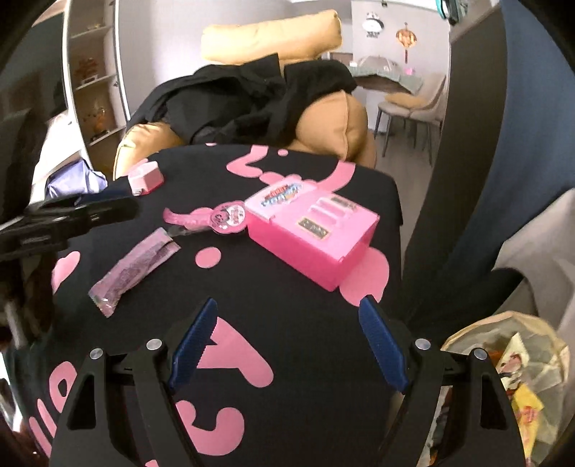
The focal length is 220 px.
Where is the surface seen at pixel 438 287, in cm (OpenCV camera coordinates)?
(29.8, 9.0, 35.9)

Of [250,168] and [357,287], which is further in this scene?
[250,168]

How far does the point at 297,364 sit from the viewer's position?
143 mm

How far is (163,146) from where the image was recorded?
0.550 m

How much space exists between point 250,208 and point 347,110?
31.5 cm

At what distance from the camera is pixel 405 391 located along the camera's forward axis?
0.176ft

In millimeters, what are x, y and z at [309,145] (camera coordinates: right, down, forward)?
(45, -206, 444)

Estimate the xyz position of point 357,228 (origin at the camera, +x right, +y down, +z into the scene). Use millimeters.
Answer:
(57, -11, 176)

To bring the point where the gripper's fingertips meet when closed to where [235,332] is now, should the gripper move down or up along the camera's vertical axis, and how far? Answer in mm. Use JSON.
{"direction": "down", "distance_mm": 34}

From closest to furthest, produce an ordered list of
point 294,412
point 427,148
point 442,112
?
point 294,412 → point 442,112 → point 427,148

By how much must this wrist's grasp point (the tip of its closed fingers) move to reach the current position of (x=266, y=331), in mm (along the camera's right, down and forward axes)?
(-18, 32, 33)

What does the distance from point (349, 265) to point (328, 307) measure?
0.130 feet

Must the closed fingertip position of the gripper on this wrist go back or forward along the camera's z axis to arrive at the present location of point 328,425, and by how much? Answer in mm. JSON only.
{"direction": "back", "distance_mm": 21}

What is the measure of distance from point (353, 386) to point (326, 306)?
0.071 metres

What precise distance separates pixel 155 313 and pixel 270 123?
19.44 inches

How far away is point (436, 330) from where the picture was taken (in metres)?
0.414

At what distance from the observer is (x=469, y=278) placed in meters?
0.306

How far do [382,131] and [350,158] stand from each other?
2.207 metres

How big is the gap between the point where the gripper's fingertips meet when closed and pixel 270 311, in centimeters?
5.2

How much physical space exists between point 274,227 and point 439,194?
547 millimetres

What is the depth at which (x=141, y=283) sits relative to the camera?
0.189 m

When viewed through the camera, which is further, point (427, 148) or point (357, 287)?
point (427, 148)

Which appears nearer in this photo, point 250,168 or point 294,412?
point 294,412

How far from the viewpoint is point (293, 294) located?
0.615 feet

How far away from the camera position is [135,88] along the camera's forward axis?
50.63 inches

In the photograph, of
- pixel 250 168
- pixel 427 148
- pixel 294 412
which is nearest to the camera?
pixel 294 412

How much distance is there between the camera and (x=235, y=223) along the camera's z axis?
8.99 inches
